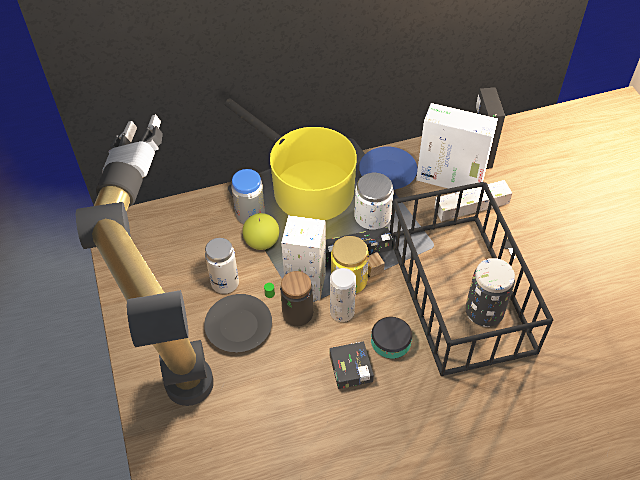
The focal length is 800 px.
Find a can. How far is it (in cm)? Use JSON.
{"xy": [342, 294], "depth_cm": 161.9}
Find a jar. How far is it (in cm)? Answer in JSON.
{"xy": [373, 201], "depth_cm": 177.4}
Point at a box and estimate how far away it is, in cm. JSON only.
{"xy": [454, 147], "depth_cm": 181.8}
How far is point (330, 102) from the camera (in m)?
2.279
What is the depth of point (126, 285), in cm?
126.2
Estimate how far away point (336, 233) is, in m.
1.852
